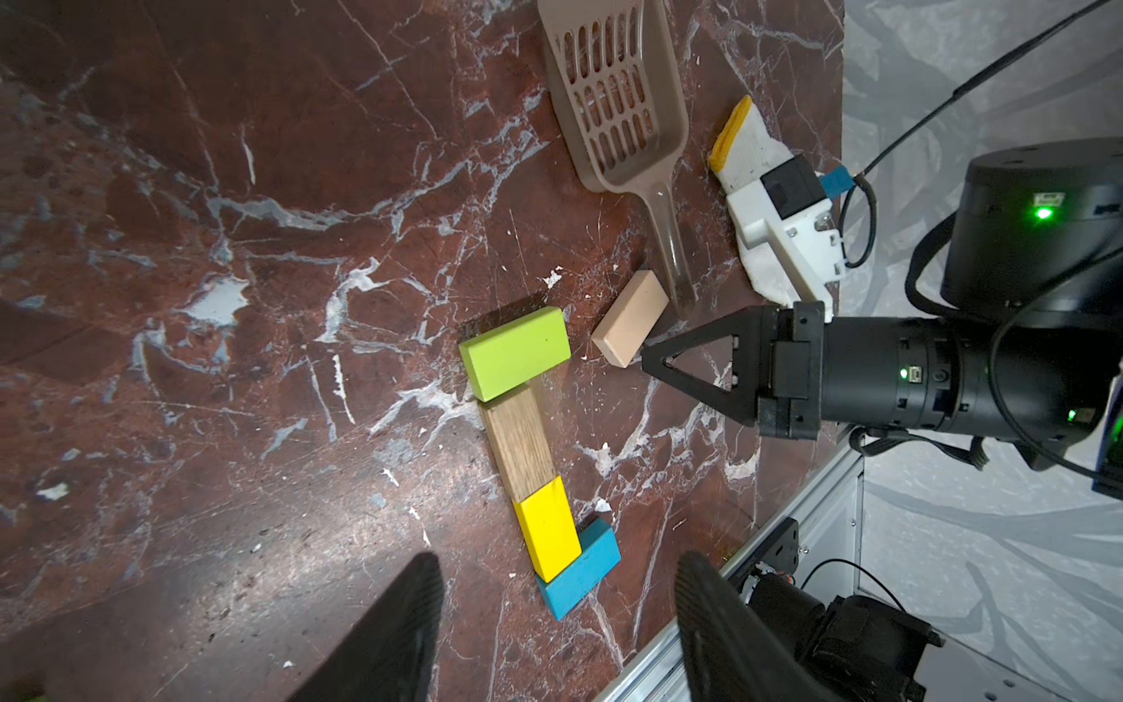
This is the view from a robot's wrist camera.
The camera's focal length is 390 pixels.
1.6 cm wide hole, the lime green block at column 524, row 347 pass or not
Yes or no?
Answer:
no
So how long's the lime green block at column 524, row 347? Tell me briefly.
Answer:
Maybe 6.1 cm.
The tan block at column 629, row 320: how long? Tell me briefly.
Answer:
Somewhere around 6.3 cm.
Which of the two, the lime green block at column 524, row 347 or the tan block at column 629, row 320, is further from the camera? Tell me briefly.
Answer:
The tan block is further away.
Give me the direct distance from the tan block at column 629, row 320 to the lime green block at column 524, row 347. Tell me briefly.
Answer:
Roughly 8.2 cm.
